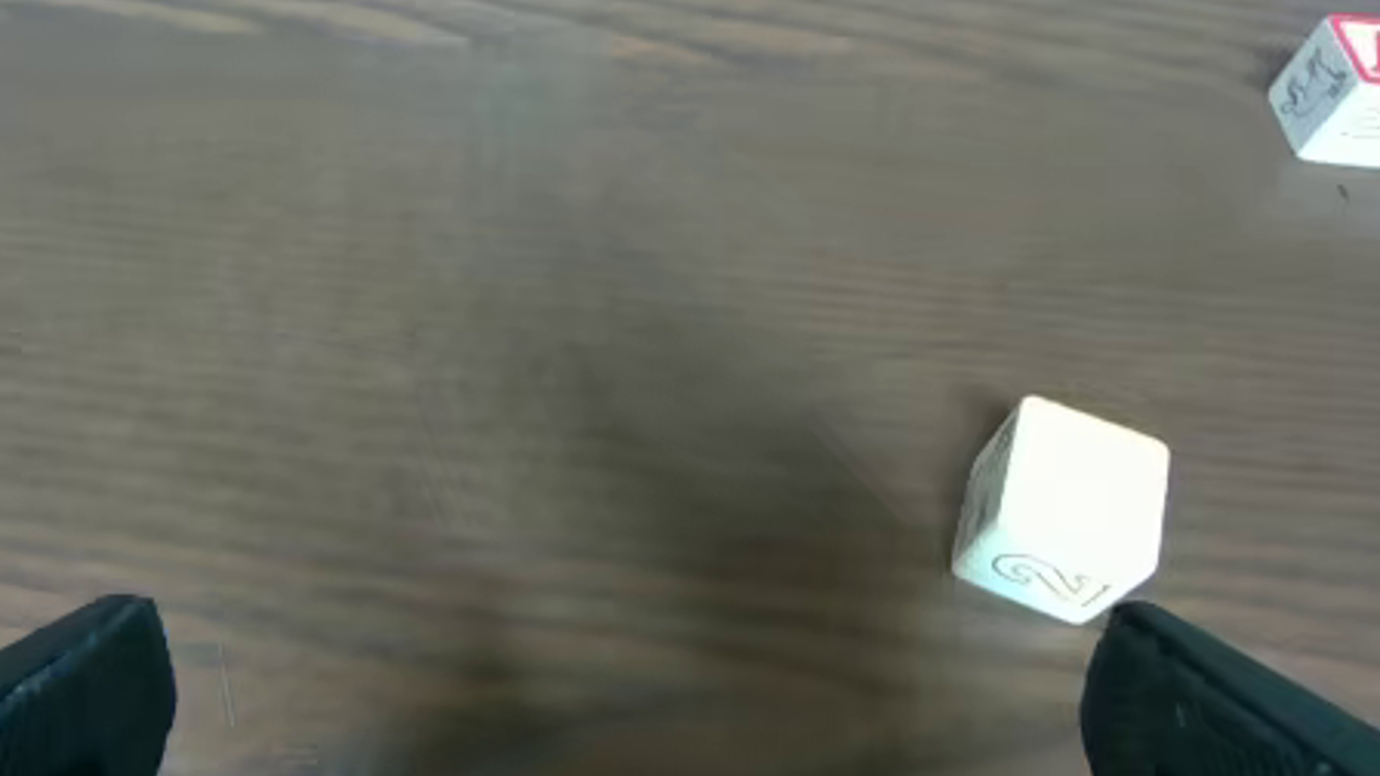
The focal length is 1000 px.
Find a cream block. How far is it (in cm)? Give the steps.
Location: (1067, 509)
Edges: (1031, 607), (1098, 419)
Apparent size = √((1098 − 1031)² + (607 − 419)²) = 200 px
Real size ≈ 4.0 cm
Depth = focal length × real size ÷ apparent size = 1000 × 4.0 ÷ 200 = 20.0 cm
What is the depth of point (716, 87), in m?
0.29
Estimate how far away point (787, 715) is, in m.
0.19
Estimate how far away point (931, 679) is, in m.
0.20
